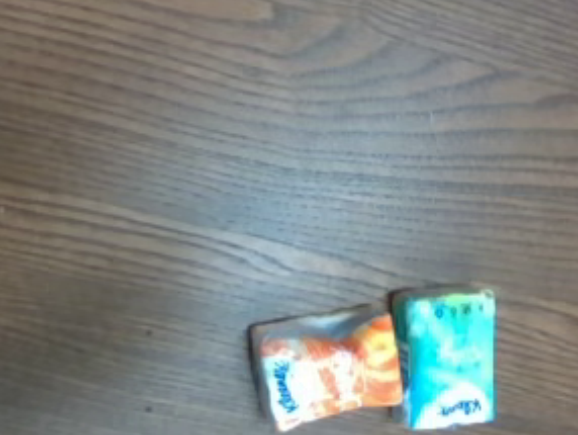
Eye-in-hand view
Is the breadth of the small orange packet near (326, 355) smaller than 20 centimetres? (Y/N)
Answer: Y
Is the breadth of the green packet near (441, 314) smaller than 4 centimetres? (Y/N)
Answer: N
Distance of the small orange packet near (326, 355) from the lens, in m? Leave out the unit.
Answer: 0.342
